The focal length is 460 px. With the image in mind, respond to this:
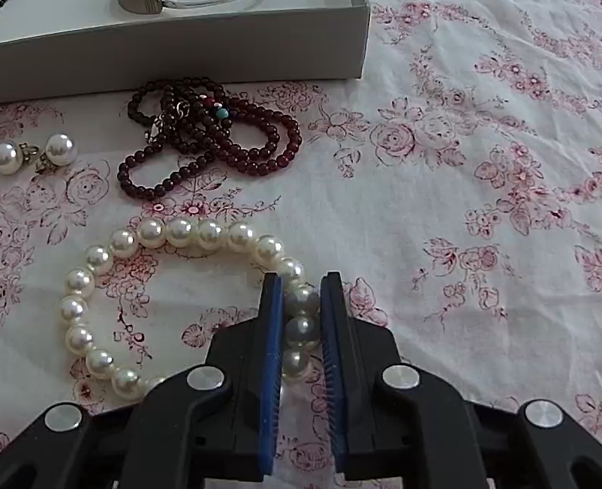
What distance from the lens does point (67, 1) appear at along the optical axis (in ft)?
0.722

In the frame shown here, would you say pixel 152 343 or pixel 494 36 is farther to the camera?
pixel 494 36

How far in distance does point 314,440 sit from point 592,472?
7.1 cm

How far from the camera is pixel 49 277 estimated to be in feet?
0.438

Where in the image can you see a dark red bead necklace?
[215,136]

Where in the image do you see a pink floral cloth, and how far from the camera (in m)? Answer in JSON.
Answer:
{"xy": [564, 174], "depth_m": 0.156}

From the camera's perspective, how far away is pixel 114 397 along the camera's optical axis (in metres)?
0.116

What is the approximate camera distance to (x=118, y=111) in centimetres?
17.1

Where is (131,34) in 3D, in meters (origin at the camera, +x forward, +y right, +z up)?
(0.150, -0.063, 0.076)

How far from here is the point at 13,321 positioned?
0.410ft

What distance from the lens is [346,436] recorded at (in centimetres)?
7.3

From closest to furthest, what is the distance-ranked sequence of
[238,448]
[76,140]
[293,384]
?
[238,448] → [293,384] → [76,140]

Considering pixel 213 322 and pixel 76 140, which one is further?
pixel 76 140

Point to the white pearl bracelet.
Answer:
(152,244)

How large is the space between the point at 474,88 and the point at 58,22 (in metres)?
0.218

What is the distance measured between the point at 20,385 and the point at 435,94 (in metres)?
0.184

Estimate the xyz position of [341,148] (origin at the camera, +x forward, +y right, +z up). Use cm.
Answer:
(16.2, 1.5, 3.4)

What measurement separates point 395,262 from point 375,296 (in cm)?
1.3

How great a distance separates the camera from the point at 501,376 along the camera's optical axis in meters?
0.119

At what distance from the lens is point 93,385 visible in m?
0.117
